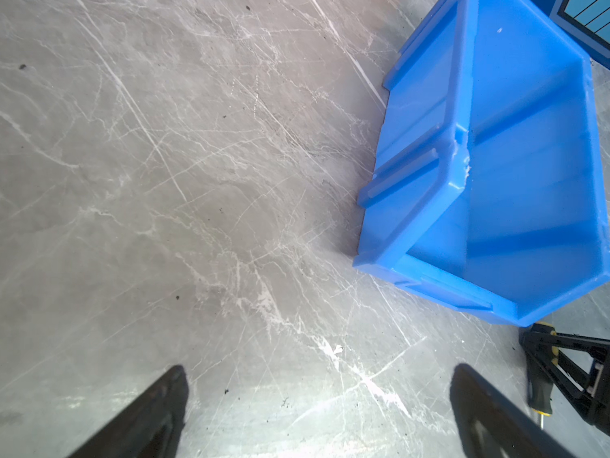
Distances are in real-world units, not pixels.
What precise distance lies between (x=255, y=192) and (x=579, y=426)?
42.8 centimetres

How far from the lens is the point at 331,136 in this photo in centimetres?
25.7

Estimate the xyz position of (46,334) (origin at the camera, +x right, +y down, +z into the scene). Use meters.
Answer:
(-0.146, 0.056, 0.165)

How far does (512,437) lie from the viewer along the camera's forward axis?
66 mm

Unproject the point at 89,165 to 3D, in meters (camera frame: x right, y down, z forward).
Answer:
(-0.141, -0.039, 0.189)

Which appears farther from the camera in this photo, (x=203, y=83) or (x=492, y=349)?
(x=492, y=349)

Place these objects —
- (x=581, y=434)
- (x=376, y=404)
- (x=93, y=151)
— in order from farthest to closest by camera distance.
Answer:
1. (x=581, y=434)
2. (x=376, y=404)
3. (x=93, y=151)

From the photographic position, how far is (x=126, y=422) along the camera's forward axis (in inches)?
2.79

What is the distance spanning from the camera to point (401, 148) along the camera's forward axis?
22.0 cm

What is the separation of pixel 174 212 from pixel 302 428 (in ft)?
0.56

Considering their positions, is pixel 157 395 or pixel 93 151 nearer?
pixel 157 395

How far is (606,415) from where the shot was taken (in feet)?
0.67

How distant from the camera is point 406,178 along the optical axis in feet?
0.60

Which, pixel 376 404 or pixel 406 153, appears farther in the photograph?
pixel 376 404

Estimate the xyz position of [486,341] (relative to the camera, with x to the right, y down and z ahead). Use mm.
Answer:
(189, 108, 270)

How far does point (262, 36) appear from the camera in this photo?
25.4cm

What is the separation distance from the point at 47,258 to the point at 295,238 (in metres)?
0.15

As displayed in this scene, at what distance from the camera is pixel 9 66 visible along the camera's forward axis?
0.18 m

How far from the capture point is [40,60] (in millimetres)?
192

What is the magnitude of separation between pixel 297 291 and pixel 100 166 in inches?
6.18

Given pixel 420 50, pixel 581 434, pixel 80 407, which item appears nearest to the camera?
pixel 80 407

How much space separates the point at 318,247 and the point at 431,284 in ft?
0.30

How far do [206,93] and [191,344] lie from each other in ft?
0.58
